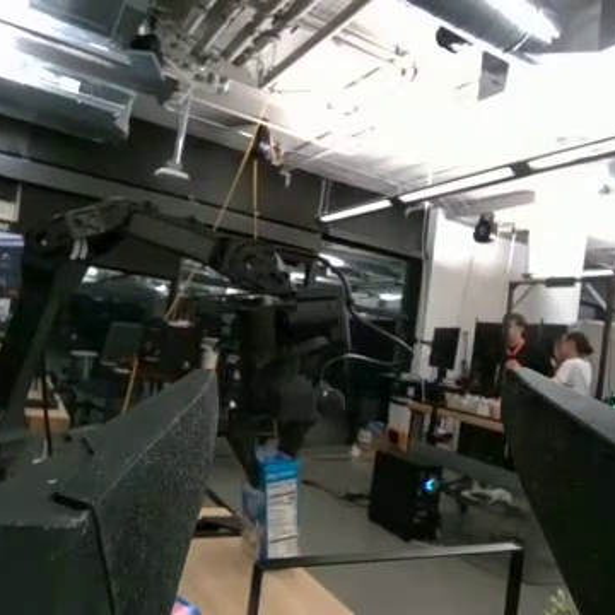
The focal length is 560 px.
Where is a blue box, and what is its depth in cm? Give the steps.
Pixel: (269, 503)
Endpoints: (241, 503), (298, 503)
Size in the image = 298 - 241 = 57 px
True size: about 6.7 cm
Depth = focal length * true size / size in the image = 560 * 6.7 / 57 = 65.8 cm
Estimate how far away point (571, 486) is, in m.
0.084
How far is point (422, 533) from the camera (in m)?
3.388
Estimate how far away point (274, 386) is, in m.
0.617
